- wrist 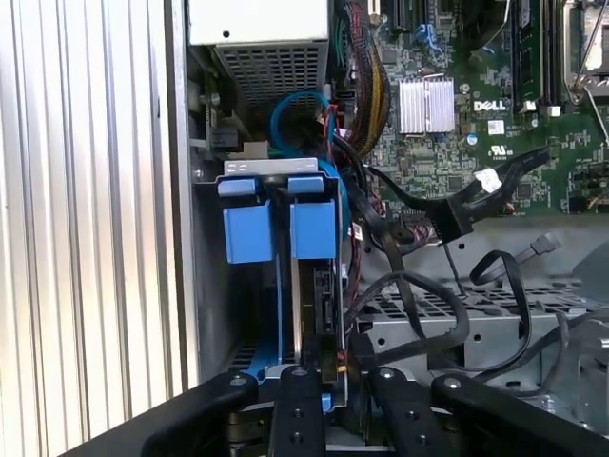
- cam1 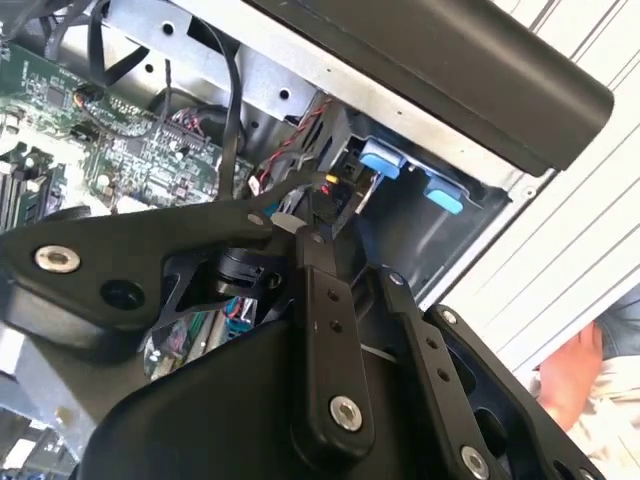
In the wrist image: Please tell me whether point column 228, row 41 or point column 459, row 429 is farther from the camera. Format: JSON {"result": "point column 228, row 41"}
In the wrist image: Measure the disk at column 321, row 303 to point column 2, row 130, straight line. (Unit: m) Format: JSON {"result_m": 0.345}
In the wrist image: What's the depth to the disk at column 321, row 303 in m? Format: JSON {"result_m": 0.184}
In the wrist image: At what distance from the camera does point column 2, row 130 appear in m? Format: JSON {"result_m": 0.337}
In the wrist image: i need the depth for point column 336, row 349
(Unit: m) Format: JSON {"result_m": 0.179}
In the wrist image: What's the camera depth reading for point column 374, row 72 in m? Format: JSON {"result_m": 0.228}
